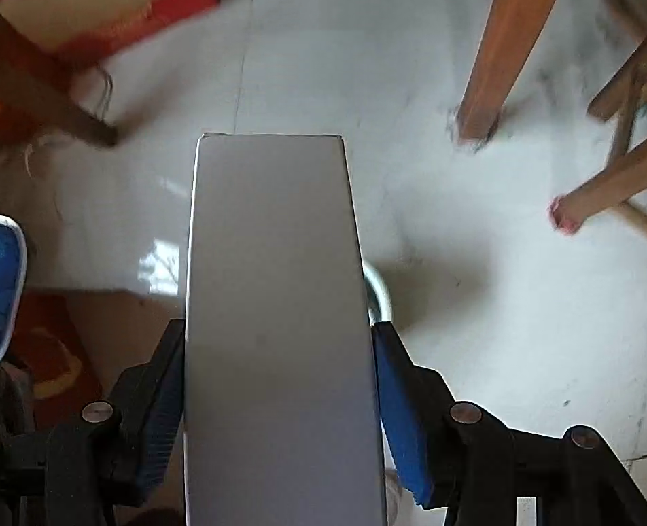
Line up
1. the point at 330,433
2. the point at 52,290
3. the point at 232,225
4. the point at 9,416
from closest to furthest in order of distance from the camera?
the point at 330,433, the point at 232,225, the point at 9,416, the point at 52,290

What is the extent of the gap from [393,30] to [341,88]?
0.508ft

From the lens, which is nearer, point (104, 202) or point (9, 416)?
point (9, 416)

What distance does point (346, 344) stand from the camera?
10.8 centimetres

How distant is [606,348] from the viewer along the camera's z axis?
57.2 cm

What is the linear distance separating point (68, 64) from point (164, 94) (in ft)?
0.89

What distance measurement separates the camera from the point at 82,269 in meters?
0.71

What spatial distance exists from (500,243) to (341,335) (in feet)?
1.89

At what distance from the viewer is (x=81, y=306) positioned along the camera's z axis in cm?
70.3

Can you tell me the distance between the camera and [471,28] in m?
0.65

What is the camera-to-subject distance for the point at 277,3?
27.73 inches

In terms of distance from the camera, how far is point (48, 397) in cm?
50.7

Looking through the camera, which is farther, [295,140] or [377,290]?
[377,290]

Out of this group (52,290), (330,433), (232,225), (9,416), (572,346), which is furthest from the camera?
(52,290)

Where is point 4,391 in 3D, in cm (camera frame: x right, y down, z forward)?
(-42.5, 18.9, 42.9)

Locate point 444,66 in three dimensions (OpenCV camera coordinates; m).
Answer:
(0.218, -0.332, 0.648)

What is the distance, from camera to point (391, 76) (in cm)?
65.9

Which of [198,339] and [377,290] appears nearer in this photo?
[198,339]

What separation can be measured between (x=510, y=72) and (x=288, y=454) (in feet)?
1.50

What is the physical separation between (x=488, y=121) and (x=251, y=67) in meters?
0.43

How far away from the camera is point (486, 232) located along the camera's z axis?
0.62 metres

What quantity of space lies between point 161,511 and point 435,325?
1.941 ft

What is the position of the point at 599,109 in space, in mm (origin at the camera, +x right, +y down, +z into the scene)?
(486, -248, 571)
